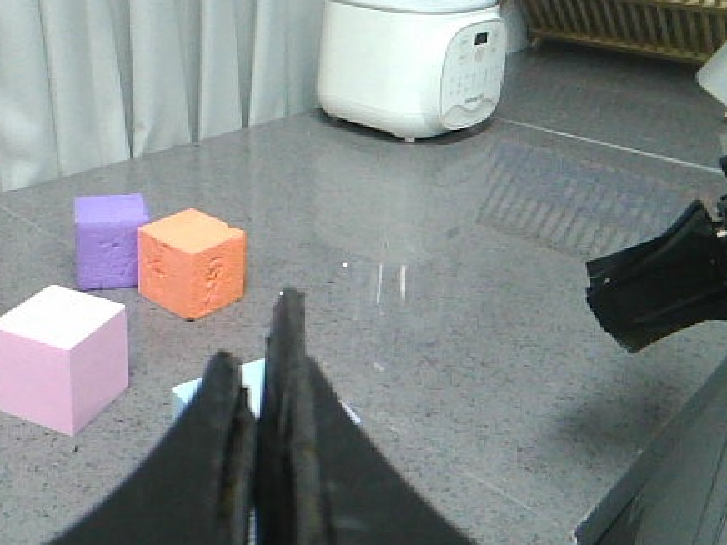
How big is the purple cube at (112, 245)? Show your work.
Real size ≈ 7.7 cm
Endpoints: (112, 195), (112, 287)
Size in the image = 287 − 195 = 92 px
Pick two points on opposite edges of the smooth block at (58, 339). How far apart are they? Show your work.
Real size ≈ 9.5 cm
Endpoints: (56, 285), (62, 432)
Size in the image = √((62 − 56)² + (432 − 285)²) = 147 px
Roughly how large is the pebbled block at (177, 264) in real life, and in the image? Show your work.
Real size ≈ 8.1 cm
Endpoints: (140, 264), (244, 264)
Size in the image = 244 − 140 = 104 px
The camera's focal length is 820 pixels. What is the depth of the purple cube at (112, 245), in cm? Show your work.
Distance = focal length × real size / size in the image = 820 × 7.7 / 92 = 68.6 cm
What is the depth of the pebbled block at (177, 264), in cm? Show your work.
Distance = focal length × real size / size in the image = 820 × 8.1 / 104 = 63.9 cm
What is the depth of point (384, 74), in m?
1.006
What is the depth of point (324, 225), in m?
0.802
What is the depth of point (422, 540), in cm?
7.3
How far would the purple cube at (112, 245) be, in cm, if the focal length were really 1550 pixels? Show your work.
Distance = focal length × real size / size in the image = 1550 × 7.7 / 92 = 129.7 cm
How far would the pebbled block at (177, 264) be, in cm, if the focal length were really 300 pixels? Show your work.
Distance = focal length × real size / size in the image = 300 × 8.1 / 104 = 23.4 cm
